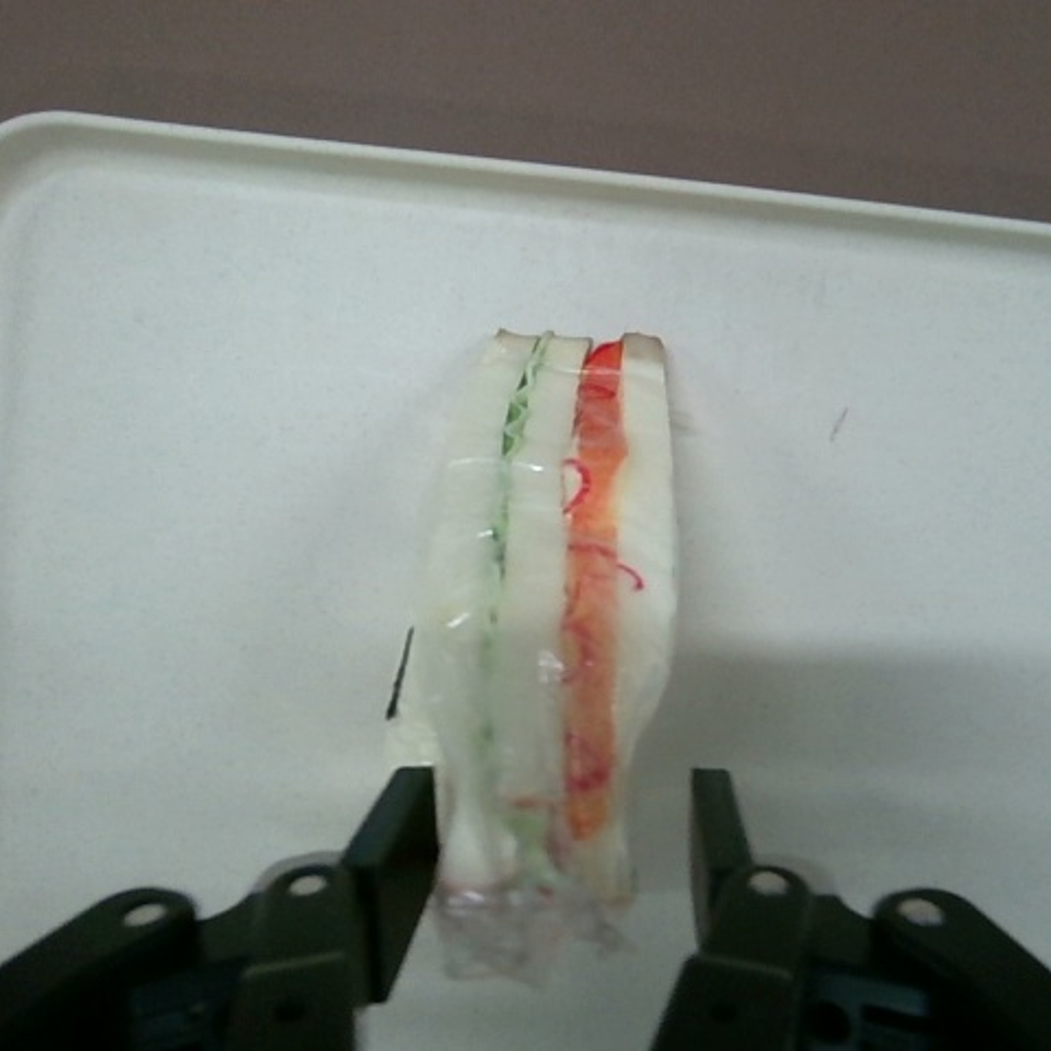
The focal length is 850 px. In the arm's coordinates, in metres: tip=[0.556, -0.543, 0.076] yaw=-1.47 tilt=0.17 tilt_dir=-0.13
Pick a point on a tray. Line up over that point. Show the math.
Tray: at (1001, 465)
Going straight down, the gripper lands at: (567, 808)
Error right in the picture ≈ 0.120 m
Error up in the picture ≈ 0.071 m
Picture right, in the arm's axes = (cos(yaw), sin(yaw)) = (cos(-1.47), sin(-1.47)) = (0.101, -0.995)
Picture up, in the arm's axes = (-sin(yaw), cos(yaw)) = (0.995, 0.101)
Move = error right × picture right + error up × picture up = 0.120 × (0.101, -0.995) + 0.071 × (0.995, 0.101) = (0.083, -0.112) m
New position = tip + move = (0.556, -0.543) + (0.083, -0.112) = (0.639, -0.655) m
Length of the move = √(0.083² + (-0.112)²) = 0.139 m
Lined up already (within 0.02 m)? 0.139 ≥ 0.02, so no
